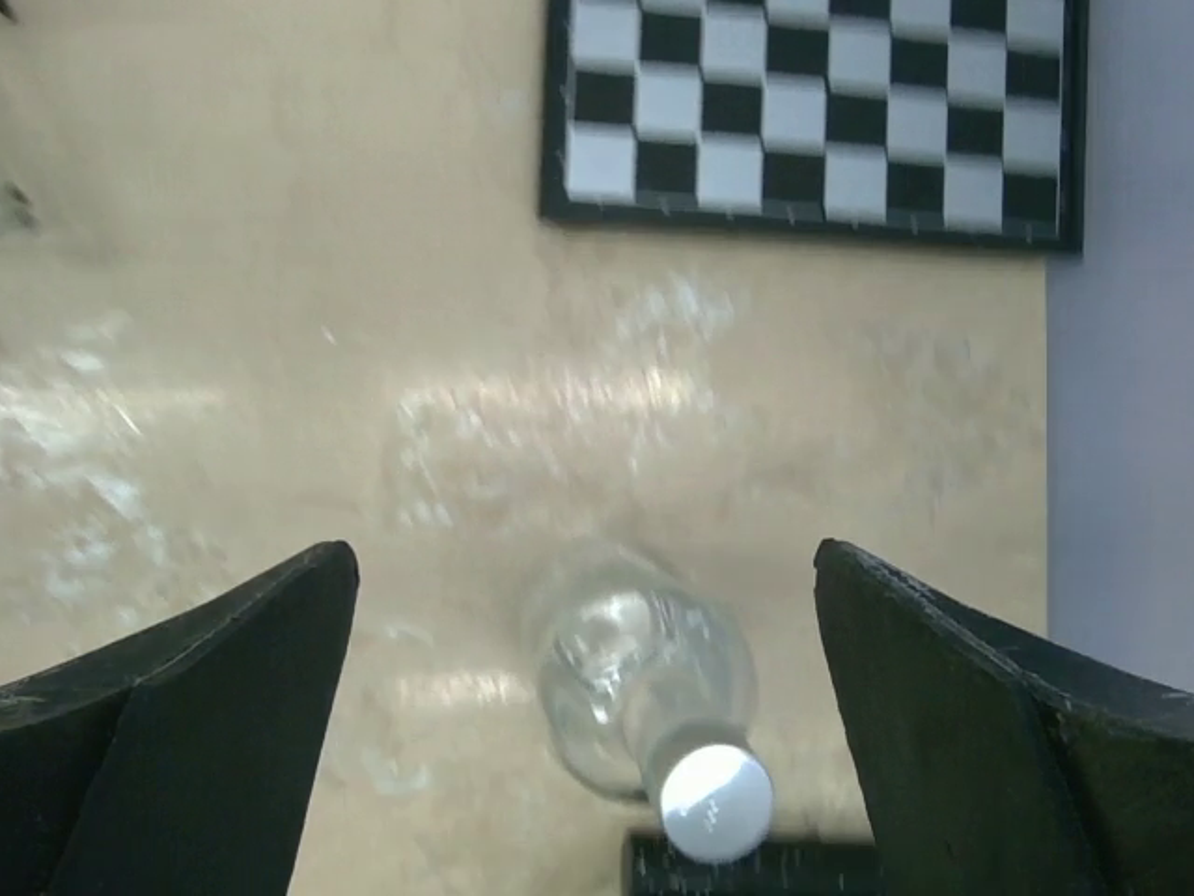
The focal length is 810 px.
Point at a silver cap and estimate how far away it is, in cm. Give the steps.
Pixel: (715, 784)
Opposite edges: (660, 816), (767, 776)
Size in pixels = √((767 − 660)² + (816 − 776)²) = 114 px
Actual size ≈ 3.1 cm
Distance from the camera = focal length × actual size ÷ size in pixels = 810 × 3.1 ÷ 114 = 22.0 cm
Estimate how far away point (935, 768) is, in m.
0.101
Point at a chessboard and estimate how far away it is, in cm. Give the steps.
Pixel: (797, 116)
Opposite edges: (546, 117), (1083, 126)
Size in pixels = √((1083 − 546)² + (126 − 117)²) = 537 px
Actual size ≈ 31.6 cm
Distance from the camera = focal length × actual size ÷ size in pixels = 810 × 31.6 ÷ 537 = 47.7 cm
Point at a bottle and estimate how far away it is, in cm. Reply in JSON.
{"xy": [637, 648], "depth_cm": 30.9}
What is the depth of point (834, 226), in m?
0.454
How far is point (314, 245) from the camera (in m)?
0.440
